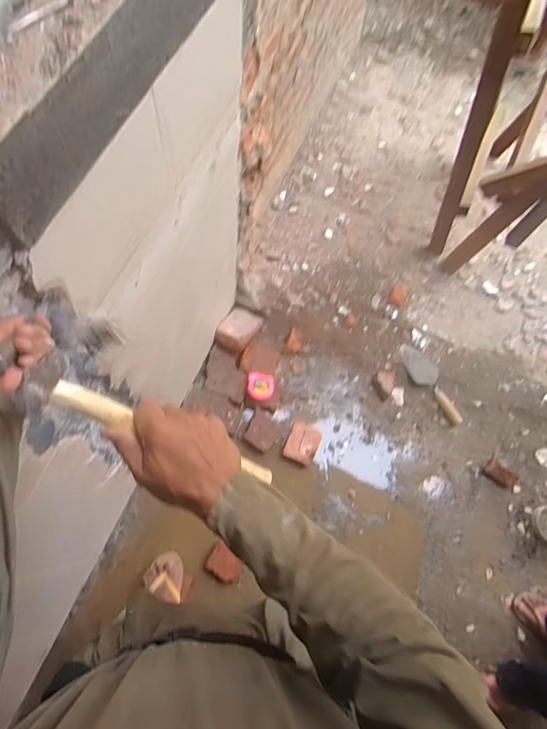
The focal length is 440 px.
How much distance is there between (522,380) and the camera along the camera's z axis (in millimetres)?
1518

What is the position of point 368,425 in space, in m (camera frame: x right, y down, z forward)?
(0.317, 0.209, 1.465)

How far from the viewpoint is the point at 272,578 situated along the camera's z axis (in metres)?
0.367

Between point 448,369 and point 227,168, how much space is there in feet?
3.362

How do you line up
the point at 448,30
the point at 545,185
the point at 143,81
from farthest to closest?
1. the point at 448,30
2. the point at 545,185
3. the point at 143,81

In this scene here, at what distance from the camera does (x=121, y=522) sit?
4.118 feet

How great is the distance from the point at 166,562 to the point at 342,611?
3.246 ft

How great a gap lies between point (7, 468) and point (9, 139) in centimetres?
28.6

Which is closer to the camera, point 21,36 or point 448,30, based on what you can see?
point 21,36

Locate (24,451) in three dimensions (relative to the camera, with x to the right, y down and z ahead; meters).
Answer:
(-0.352, 0.124, 0.600)

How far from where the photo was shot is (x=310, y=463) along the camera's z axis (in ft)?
4.470

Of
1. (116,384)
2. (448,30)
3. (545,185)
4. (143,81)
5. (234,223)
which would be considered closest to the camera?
(143,81)

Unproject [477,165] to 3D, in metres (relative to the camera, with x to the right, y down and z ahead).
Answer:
(0.647, -0.628, 1.440)

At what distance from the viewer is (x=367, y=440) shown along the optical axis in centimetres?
144.4

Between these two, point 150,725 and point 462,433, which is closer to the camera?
point 150,725

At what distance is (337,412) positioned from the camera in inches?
57.30

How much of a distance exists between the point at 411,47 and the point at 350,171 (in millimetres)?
746

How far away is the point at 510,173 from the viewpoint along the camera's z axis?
50.06 inches

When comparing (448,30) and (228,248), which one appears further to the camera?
(448,30)

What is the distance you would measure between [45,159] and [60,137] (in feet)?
0.091

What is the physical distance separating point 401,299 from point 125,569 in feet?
4.098

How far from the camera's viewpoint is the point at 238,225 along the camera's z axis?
114.1 cm

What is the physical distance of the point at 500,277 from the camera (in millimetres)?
1638
